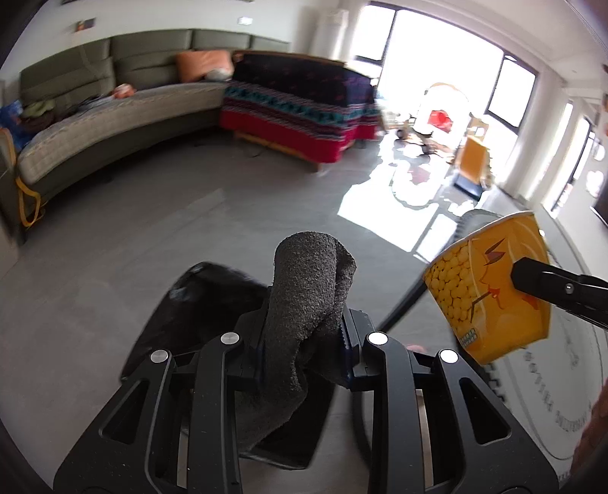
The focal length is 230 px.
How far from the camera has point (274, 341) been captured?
0.073 m

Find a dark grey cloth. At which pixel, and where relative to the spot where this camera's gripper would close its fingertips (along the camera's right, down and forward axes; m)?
(304,289), offset (0.000, -0.018, -0.048)

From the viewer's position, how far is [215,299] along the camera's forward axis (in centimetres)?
47.4

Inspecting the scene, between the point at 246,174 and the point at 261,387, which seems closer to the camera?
the point at 261,387

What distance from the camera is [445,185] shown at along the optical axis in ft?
6.201

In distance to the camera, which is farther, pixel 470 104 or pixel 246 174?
pixel 470 104

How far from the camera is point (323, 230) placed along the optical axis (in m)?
1.013

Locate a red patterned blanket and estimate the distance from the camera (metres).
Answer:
(304, 103), 1.145 metres

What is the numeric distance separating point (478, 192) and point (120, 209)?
2.913 meters

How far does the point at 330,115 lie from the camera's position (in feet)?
3.655

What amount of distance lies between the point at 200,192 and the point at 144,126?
1.922 ft

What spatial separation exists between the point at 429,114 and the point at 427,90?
359mm

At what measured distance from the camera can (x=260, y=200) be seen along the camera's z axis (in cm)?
108.8

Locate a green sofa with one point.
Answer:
(114, 99)

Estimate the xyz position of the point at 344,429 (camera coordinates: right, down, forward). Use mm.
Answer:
(99, 469, 447)

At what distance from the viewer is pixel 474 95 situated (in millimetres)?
2280

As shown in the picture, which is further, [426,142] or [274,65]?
[426,142]

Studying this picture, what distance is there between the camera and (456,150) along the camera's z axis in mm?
2530

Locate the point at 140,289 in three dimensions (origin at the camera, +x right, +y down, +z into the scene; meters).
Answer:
(-0.541, 0.150, 0.620)

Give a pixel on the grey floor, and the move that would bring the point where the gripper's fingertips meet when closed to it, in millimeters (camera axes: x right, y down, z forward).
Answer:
(152, 228), offset (-627, -97, 689)

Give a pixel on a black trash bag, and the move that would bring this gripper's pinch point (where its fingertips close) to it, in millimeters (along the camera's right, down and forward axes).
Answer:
[213, 315], offset (-216, 136, 377)

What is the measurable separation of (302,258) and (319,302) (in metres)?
0.019
